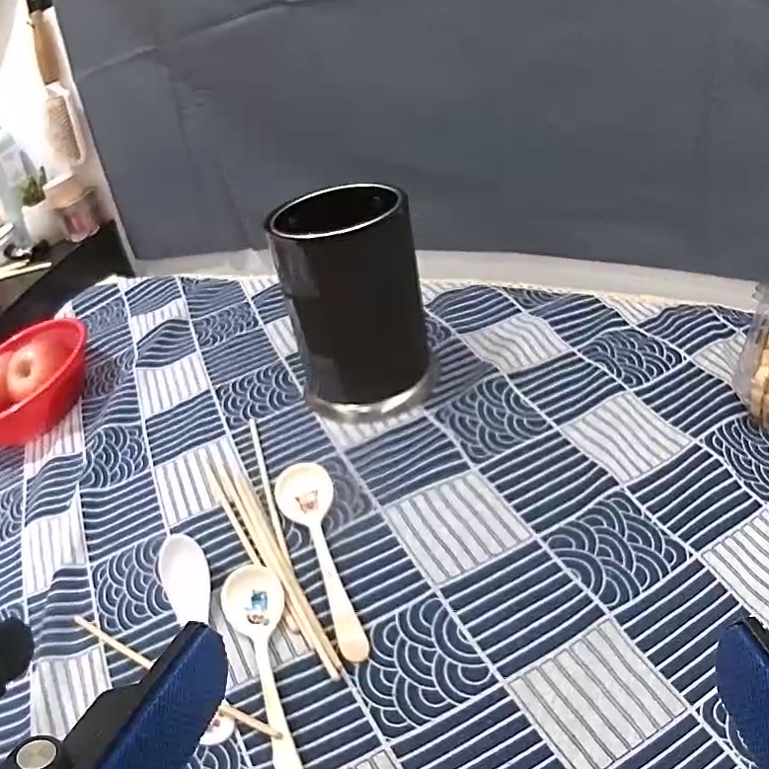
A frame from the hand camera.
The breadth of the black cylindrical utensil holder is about ten centimetres.
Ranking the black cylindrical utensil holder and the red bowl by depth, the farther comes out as the red bowl.
